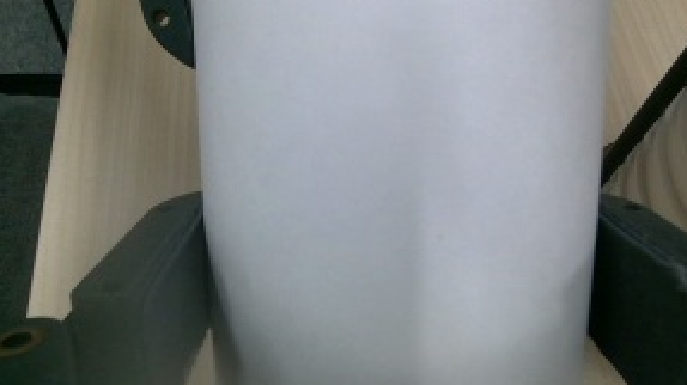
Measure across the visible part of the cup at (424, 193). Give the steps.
True size ≈ 6.0 cm
Edges: (204, 193), (599, 193)
Size in the image = 599 − 204 = 395 px
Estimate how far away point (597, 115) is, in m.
0.076
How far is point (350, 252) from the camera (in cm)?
6.9
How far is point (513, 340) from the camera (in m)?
0.074
